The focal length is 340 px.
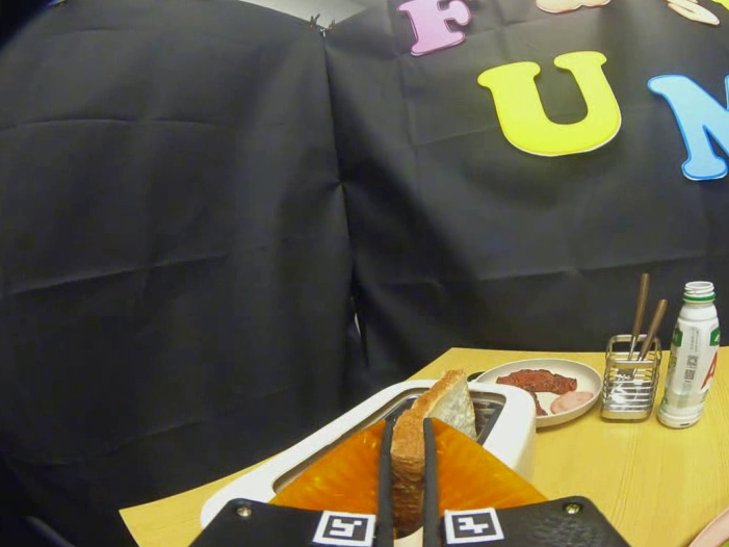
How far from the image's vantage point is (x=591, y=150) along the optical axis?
0.513 meters

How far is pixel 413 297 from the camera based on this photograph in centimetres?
81.5

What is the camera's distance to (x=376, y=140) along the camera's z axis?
81.2 centimetres

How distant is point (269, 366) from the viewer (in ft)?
2.327

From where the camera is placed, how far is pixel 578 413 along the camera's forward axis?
1.064ft

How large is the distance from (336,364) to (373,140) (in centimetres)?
67.2

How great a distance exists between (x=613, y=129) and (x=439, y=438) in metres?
0.714

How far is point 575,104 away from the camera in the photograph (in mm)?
510

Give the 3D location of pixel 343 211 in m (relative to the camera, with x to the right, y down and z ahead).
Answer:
(-0.059, -0.190, 0.890)

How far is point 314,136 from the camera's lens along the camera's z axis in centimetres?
83.0

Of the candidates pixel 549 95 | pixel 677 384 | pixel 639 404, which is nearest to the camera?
pixel 677 384

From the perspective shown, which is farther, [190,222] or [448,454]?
[190,222]

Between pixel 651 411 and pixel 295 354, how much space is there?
714 mm

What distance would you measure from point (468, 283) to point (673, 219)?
0.482 meters

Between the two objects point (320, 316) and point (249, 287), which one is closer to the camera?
point (249, 287)

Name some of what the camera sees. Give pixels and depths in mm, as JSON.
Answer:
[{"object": "counter", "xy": [630, 467], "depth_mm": 197}]

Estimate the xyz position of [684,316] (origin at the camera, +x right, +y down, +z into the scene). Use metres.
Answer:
(0.332, 0.052, 0.225)

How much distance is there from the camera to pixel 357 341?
0.917 meters
